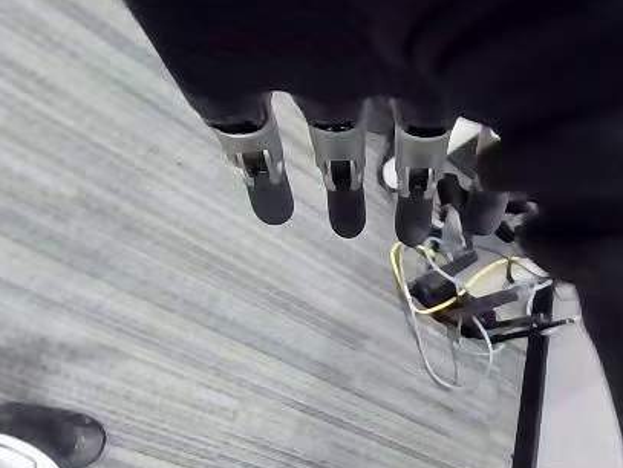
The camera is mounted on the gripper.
Which has more distance from the camera: pixel (x=378, y=447) or pixel (x=380, y=266)?
Answer: Pixel (x=380, y=266).
Guess how far pixel (x=313, y=415) is from the lens. Answer in m.
Answer: 0.652 m.
pixel (x=158, y=87) further from lens than pixel (x=346, y=58)
Yes or no?
Answer: Yes.
Is it pixel (x=159, y=462) or pixel (x=29, y=71) that's farther from the camera?
Answer: Pixel (x=29, y=71).
Please compute the straight-line distance between pixel (x=380, y=266) and pixel (x=29, y=71). Answer in m.
Answer: 0.554 m.
Estimate the true distance between pixel (x=158, y=87) and pixel (x=159, y=462). Answer in m.
Answer: 0.519 m.
Using depth, how far is pixel (x=346, y=58) from pixel (x=378, y=447), in m?
Answer: 0.708 m.
